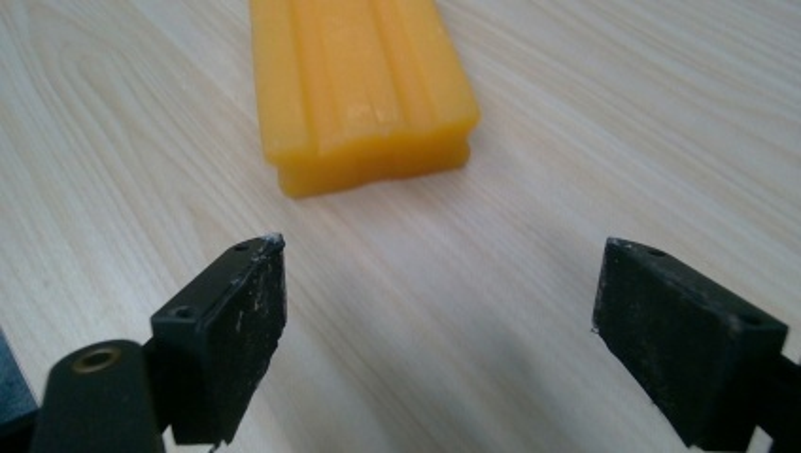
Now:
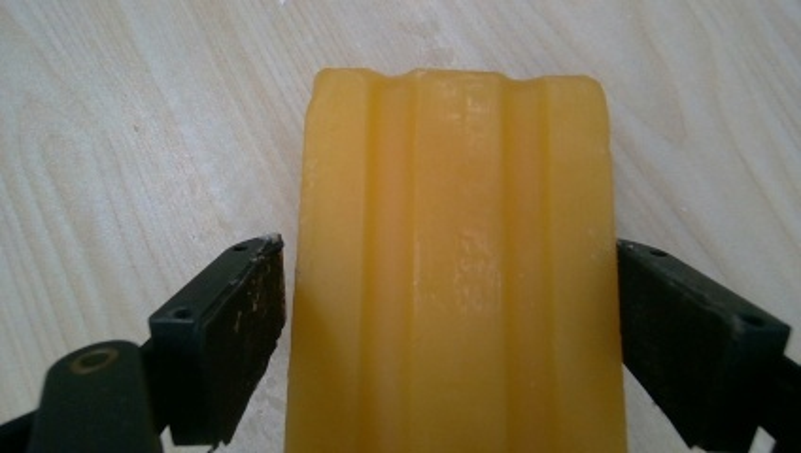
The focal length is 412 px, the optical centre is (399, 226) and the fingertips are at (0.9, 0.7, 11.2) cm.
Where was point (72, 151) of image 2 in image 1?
[101, 66]
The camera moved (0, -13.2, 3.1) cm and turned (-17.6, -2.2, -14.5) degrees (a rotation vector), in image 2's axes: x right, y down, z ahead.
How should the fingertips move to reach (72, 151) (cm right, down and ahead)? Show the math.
In image 1: (101, 66)
Lens distortion: small
With the camera's turn undone = (101, 66) rotated by (17.6, 2.2, 14.5) degrees = (137, -186)
Parallax in y = -186 - 151 = -337 px
Pixels from centre = -186 - 226 = -412 px
Depth = (focal length * move down - pixels from centre * move ahead) / parallax = (412 * (-13.2) - (-412) * 3.1) / (-337) = (-5438.4 - (-1277.2)) / (-337) = -4161.2 / (-337) = 12.3 cm
Right of the camera = (x - centre x) * depth / focal length = (72 - 399) * 12.3 / 412 = -9.8 cm
Down from the camera = (y - centre y) * depth / focal length = (151 - 226) * 12.3 / 412 = -2.2 cm
Offset = (right, down, depth) - fingertips = (-9.8, -2.2, 12.3) - (0.9, 0.7, 11.2) = (-10.7, -2.9, 1.1) cm
Between the fingers? no
